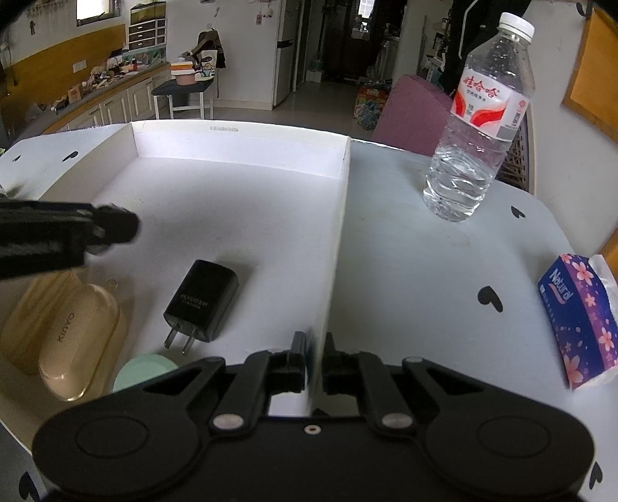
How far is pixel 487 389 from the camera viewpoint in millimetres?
61

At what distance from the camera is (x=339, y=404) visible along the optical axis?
146 millimetres

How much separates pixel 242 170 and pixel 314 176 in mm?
78

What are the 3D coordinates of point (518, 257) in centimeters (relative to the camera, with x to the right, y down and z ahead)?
(22.1, -1.2, 25.6)

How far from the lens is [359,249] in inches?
9.22

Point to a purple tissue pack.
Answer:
[579, 317]

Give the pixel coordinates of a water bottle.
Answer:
(479,116)

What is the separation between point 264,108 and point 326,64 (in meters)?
1.773

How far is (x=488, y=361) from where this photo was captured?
175 mm

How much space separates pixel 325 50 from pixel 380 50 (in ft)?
2.561

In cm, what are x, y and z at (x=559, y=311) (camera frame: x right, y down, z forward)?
(21.9, 3.9, 18.6)

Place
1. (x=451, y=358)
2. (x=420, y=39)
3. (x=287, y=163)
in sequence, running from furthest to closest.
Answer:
(x=420, y=39), (x=287, y=163), (x=451, y=358)

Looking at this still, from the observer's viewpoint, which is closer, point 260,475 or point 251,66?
point 260,475

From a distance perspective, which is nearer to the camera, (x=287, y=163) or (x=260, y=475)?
(x=260, y=475)

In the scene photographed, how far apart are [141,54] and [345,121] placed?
2081 mm

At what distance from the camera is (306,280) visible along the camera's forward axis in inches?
8.04

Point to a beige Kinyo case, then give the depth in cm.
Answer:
(77, 340), 11.0 cm

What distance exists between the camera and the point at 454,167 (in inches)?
9.36

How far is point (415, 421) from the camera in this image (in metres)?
0.054

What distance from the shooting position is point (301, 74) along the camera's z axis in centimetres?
302.6

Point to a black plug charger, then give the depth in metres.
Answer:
[203, 301], 0.158 metres
